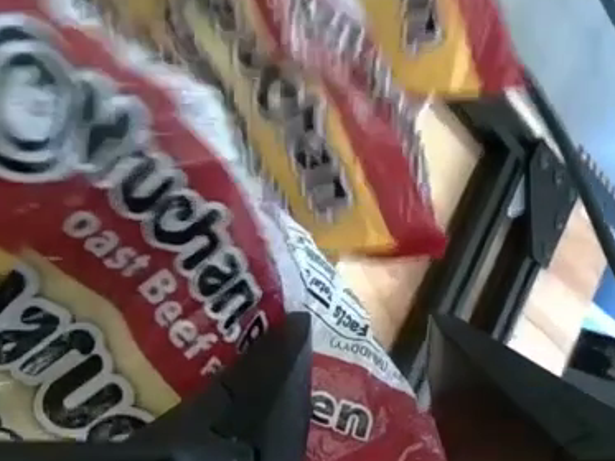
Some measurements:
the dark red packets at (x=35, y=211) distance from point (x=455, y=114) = 24.5cm
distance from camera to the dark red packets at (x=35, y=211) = 8.9cm
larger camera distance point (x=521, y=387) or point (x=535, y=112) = point (x=535, y=112)
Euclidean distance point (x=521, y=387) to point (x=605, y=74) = 208.7cm
